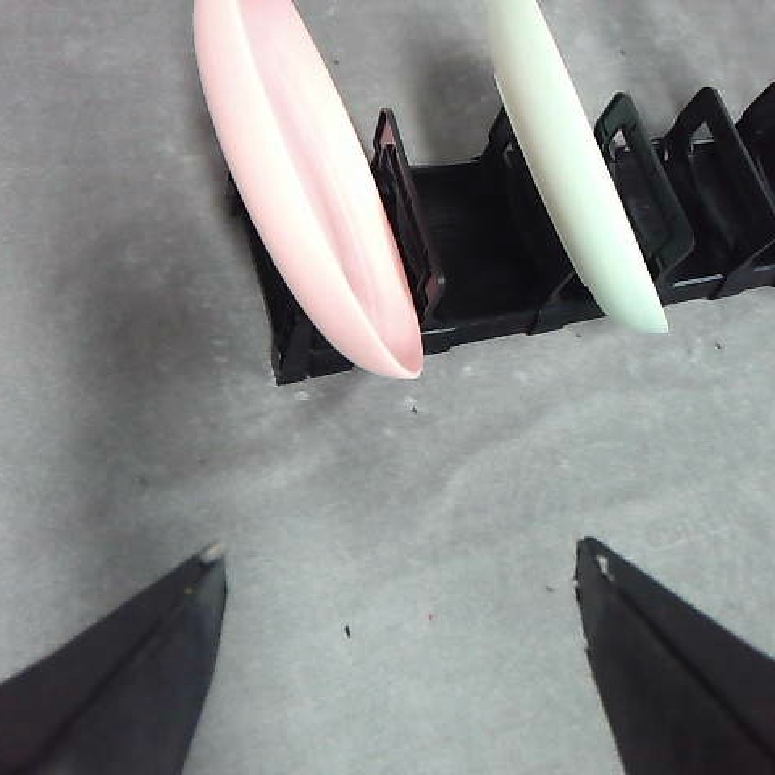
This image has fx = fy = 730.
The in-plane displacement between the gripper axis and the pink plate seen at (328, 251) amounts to 2.8 cm to the left and 2.6 cm up.
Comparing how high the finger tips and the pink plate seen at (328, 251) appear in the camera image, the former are lower.
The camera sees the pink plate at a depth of 26.1 cm.
